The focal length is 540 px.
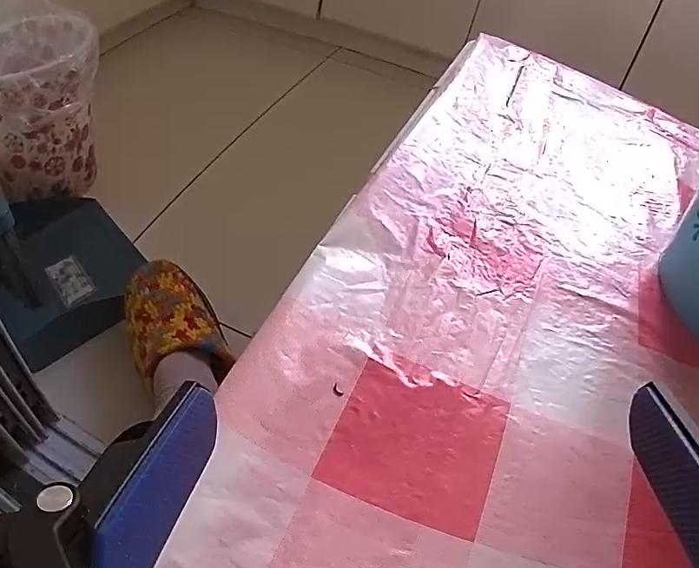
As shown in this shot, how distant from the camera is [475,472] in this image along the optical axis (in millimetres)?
168

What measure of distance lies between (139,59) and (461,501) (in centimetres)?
124.4

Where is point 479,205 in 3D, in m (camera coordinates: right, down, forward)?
(0.064, -0.039, 0.258)

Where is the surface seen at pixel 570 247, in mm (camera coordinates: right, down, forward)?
(110, -17, 251)

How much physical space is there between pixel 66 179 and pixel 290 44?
2.388 feet

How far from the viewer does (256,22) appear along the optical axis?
1281 millimetres

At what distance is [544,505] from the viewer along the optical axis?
162 mm

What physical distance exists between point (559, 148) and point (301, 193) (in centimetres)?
65.4

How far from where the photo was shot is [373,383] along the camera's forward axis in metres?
0.183

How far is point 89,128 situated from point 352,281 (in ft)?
2.407

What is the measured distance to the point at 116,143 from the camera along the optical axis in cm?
92.3

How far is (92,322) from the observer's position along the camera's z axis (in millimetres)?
643

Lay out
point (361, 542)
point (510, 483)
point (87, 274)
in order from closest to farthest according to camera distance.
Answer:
point (361, 542), point (510, 483), point (87, 274)

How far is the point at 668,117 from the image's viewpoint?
38.3cm

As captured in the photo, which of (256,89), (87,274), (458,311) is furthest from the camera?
(256,89)

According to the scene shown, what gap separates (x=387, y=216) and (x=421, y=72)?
3.639ft

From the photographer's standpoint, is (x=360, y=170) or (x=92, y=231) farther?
(x=360, y=170)

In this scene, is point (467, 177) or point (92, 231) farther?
point (92, 231)

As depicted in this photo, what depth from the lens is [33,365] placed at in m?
0.585

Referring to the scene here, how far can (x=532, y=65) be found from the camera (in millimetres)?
380

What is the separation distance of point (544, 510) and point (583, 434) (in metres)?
0.038

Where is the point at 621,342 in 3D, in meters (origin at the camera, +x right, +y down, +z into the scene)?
(0.121, 0.028, 0.217)

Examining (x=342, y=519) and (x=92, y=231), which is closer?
(x=342, y=519)
